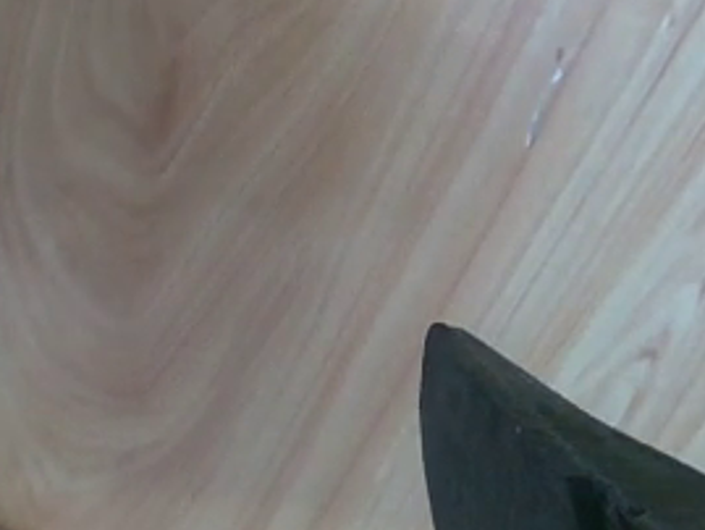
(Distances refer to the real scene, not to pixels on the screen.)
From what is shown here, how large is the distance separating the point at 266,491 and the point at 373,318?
4.2 centimetres

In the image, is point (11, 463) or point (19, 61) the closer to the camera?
point (19, 61)

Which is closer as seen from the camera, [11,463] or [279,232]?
[279,232]

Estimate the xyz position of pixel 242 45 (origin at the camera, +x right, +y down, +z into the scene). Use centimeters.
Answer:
(-1.6, -3.1, 16.0)

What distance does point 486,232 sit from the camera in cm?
18.2

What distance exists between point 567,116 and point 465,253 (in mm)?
27

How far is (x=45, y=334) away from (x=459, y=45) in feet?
0.27

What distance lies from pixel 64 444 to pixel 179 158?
2.40 inches

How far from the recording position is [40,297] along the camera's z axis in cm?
17.9

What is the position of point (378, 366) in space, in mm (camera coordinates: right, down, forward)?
(4, 17, 195)

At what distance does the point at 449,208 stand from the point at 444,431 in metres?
0.05

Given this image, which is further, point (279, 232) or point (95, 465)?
point (95, 465)

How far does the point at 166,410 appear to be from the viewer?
19.5cm

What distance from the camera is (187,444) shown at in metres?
0.20

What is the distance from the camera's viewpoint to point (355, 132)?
0.17 metres

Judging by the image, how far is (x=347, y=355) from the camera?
0.19 meters

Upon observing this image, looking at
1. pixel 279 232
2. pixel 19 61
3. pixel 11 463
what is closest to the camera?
pixel 19 61

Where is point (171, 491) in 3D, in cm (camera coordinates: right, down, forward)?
(-3.3, 4.1, 20.6)

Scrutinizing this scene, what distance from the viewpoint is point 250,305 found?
185mm

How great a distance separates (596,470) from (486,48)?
82 millimetres

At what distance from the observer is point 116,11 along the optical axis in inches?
6.06

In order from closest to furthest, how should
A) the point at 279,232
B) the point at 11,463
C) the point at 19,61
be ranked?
the point at 19,61 < the point at 279,232 < the point at 11,463

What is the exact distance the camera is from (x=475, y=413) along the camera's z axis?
0.12 meters
